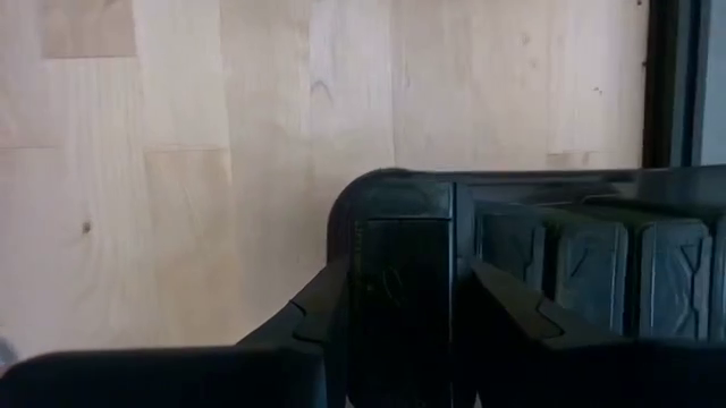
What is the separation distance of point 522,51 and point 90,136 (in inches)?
9.74

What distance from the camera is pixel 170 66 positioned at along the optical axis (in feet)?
0.650

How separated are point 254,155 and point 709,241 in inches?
8.18

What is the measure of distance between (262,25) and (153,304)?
16.8 cm

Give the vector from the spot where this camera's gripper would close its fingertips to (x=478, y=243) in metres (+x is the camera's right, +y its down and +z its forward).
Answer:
(0.029, -0.005, 0.021)

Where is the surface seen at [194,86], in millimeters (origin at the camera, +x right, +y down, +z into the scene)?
(-93, -64, 200)

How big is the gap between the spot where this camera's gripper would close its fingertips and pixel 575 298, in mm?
71

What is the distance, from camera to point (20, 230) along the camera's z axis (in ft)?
0.652

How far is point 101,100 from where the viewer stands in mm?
196

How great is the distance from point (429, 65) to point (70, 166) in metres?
0.206

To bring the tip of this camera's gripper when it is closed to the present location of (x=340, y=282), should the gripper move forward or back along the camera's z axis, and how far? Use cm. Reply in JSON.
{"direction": "back", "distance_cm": 2.5}

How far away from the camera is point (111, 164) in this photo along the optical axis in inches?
7.87

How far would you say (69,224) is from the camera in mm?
201

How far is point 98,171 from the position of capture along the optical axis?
0.655 feet

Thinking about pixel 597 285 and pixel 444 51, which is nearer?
pixel 597 285

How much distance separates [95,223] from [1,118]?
0.071m

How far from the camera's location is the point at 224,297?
212 mm

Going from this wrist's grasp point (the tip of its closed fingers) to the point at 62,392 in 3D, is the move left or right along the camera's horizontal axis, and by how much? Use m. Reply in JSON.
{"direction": "left", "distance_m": 0.041}

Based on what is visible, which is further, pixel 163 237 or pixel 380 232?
pixel 163 237

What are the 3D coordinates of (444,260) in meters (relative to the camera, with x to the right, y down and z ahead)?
(0.018, 0.013, 0.086)

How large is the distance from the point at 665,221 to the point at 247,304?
203 millimetres

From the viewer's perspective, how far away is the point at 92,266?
0.669ft

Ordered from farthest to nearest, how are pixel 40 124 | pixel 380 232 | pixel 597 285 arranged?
pixel 40 124, pixel 597 285, pixel 380 232

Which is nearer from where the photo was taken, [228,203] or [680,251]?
[680,251]

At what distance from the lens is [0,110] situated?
19.2 cm

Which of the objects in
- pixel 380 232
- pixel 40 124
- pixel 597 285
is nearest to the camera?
pixel 380 232

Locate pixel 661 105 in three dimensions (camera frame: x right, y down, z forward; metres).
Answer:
(0.175, -0.058, 0.216)
